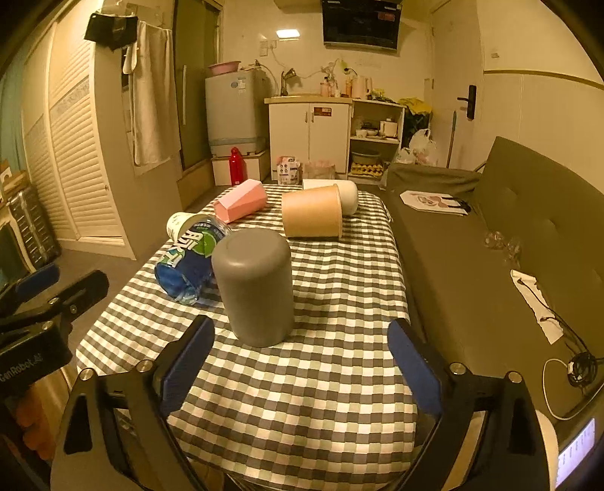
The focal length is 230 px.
Depth relative to the camera, the plain grey tapered plastic cup located at (252, 260) vs the tan cup located at (311, 212): closer or farther?

closer

is the plain grey tapered plastic cup located at (252, 260) less than 32 mm across

No

Is the width of the tan cup located at (311, 212) small enough for fingers that open to 160 mm?

Yes

